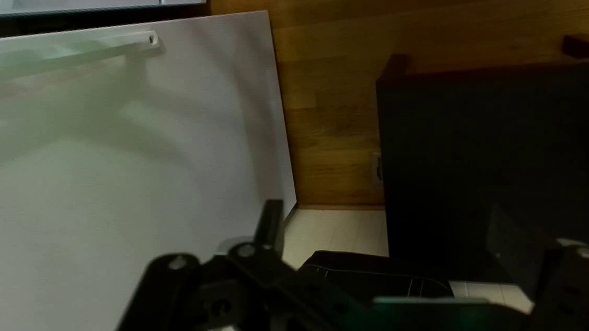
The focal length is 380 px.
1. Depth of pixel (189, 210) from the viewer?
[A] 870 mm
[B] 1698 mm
[A] 870 mm
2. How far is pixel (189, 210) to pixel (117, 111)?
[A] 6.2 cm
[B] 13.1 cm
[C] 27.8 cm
[C] 27.8 cm
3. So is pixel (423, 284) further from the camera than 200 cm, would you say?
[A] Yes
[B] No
[B] No
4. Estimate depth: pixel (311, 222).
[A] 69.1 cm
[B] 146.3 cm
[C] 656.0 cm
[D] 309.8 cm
[B] 146.3 cm
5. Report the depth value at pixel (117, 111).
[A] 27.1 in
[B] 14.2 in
[A] 27.1 in
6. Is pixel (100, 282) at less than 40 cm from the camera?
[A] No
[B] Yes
[A] No
